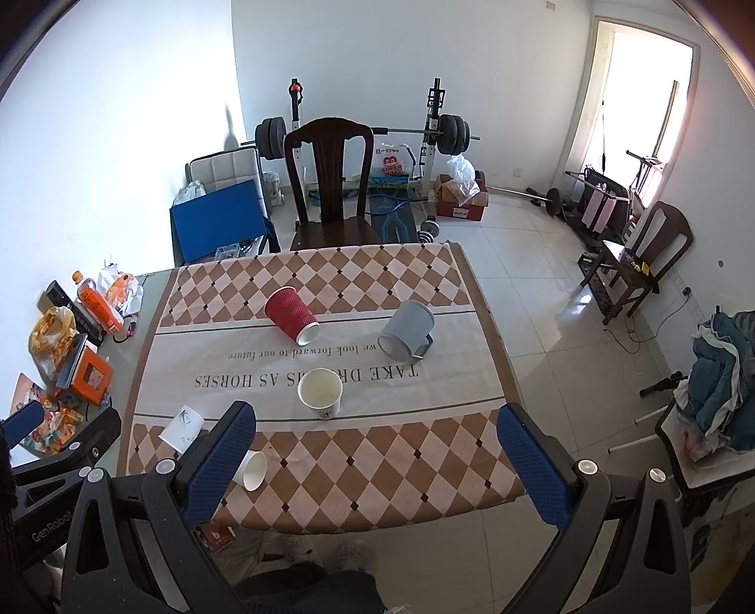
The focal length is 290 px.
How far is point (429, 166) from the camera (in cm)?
212.7
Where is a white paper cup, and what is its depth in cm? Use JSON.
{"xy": [321, 387], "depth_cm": 50.0}
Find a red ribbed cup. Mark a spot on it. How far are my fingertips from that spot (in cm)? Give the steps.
Where the fingertips would meet: at (377, 400), depth ≈ 12.9 cm
Red ribbed cup: at (287, 310), depth ≈ 59.0 cm
Forward = object depth - fingertip depth = 59.0 - 12.9 = 46.1 cm
Right of the fingertips ≈ -18.5 cm
Down from the fingertips ≈ -5.8 cm
Total distance = sqrt(forward^2 + right^2 + down^2) = sqrt(46.1^2 + (-18.5)^2 + (-5.8)^2) = 50.0 cm
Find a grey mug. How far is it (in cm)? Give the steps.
Pixel: (405, 337)
Opposite edges: (392, 358), (427, 307)
Span in the image = sqrt((427 - 392)^2 + (358 - 307)^2) = 62 px
Actual span ≈ 12.7 cm
Distance from the camera = focal length * actual span / span in the image = 290 * 12.7 / 62 = 59.4 cm
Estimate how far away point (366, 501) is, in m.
0.432
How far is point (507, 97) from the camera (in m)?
1.776
